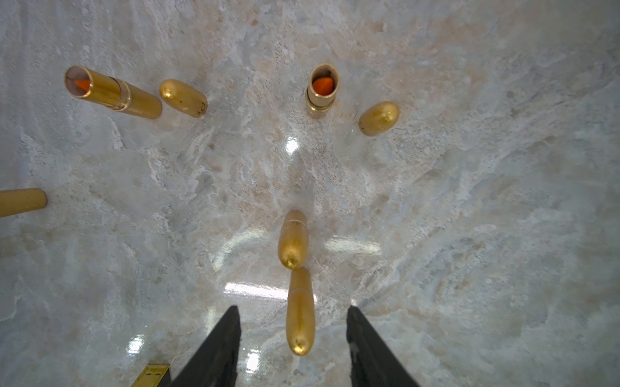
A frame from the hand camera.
**Is the spot at (x=317, y=177) in excess of 80 millimetres from the lens? Yes or no?**
yes

**Is the upright capped lipstick at (x=300, y=312) in excess of 80 millimetres from the lens? Yes or no?**
yes

**Is the spot at (x=441, y=324) in excess of 140 millimetres from the lens? Yes or no?**
yes

**Is the spot at (x=87, y=46) in excess of 300 millimetres from the lens? Yes or no?**
no

**Is the spot at (x=459, y=354) in excess of 300 millimetres from the lens? Yes or no?**
no

**Is the spot at (x=128, y=108) in excess of 230 millimetres from the lens? Yes or no?**
no

**Please report the distance between the lens and the spot at (x=407, y=189). A rough figure will do. Write numbers in words.**
one hundred eighty-two millimetres

**Is the camera more than 140 millimetres away from the spot at (x=276, y=349)? Yes or no?**
yes

